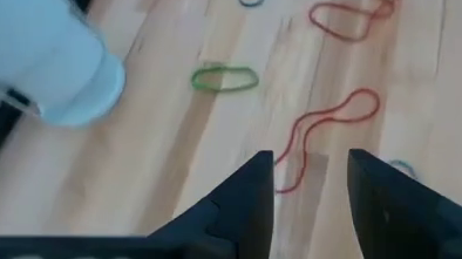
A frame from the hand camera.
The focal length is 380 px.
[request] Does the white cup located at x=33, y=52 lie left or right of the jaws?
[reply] Left
